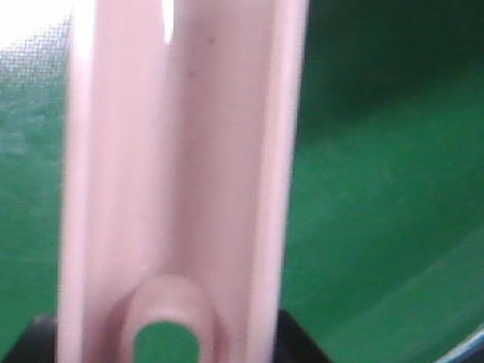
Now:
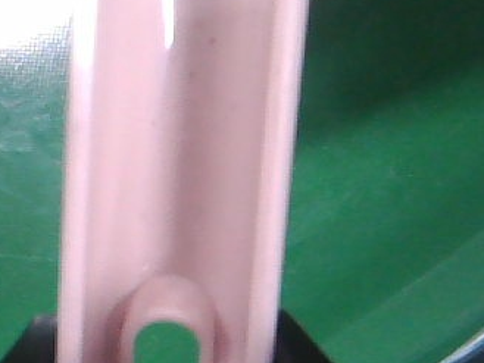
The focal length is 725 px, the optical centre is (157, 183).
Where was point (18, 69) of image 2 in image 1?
[13, 71]
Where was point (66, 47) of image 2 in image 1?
[61, 49]
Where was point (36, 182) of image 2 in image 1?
[31, 184]
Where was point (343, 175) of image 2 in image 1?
[338, 176]
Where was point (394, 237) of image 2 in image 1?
[390, 237]
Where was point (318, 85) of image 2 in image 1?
[313, 86]
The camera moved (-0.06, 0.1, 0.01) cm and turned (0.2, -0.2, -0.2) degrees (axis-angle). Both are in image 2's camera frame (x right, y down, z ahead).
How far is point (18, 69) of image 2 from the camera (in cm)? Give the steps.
Match in image 1: (13, 71)
Lens distortion: small
With the camera's turn undone = (13, 71) rotated by (-0.2, 0.2, 0.2) degrees = (16, 73)
Disparity in y = 73 - 69 = 4 px, too small to triangulate
Depth by eye ≈ 19.1 cm
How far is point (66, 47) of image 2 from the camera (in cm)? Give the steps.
Match in image 1: (61, 49)
Lens distortion: small
With the camera's turn undone = (61, 49) rotated by (-0.2, 0.2, 0.2) degrees = (64, 51)
Disparity in y = 51 - 47 = 4 px, too small to triangulate
Depth by eye ≈ 18.7 cm
